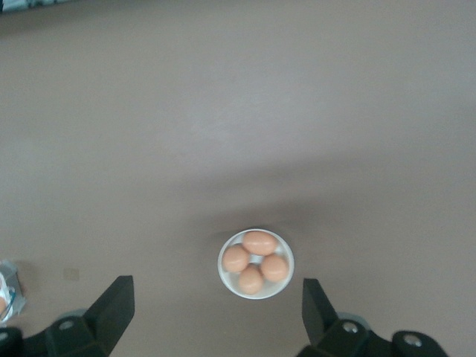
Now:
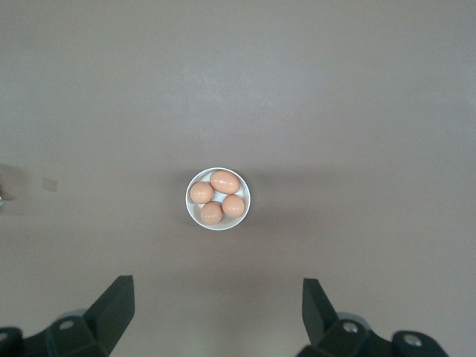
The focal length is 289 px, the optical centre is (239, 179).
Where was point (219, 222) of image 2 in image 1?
[261, 289]
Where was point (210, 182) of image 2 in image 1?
[242, 245]
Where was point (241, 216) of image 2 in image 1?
[285, 279]
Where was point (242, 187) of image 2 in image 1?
[280, 245]
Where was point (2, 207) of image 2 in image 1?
[26, 306]
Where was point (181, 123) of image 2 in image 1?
[199, 185]
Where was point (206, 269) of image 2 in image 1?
[254, 340]
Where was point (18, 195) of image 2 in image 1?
[40, 291]
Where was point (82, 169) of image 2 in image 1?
[102, 253]
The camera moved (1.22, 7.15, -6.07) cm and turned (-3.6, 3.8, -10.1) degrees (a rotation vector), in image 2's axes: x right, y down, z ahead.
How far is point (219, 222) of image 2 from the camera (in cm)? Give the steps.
In image 1: (261, 289)
Lens distortion: small
With the camera's turn undone = (261, 289) rotated by (3.6, -3.8, 10.1) degrees = (224, 269)
Disparity in y = 269 - 222 = 47 px
Pixels from centre = 269 - 179 = 90 px
Depth = (focal length · move down - pixels from centre · move ahead) / disparity = (289 · 7.15 - 90 · (-6.07)) / 47 = (2066.35 - (-546.3)) / 47 = 2612.65 / 47 = 55.6 cm
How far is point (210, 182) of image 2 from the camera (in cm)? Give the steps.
In image 1: (242, 245)
Lens distortion: small
With the camera's turn undone = (242, 245) rotated by (3.6, -3.8, 10.1) degrees = (213, 224)
Disparity in y = 224 - 182 = 42 px
Pixels from centre = 224 - 179 = 45 px
Depth = (focal length · move down - pixels from centre · move ahead) / disparity = (289 · 7.15 - 45 · (-6.07)) / 42 = (2066.35 - (-273.15)) / 42 = 2339.5 / 42 = 55.7 cm
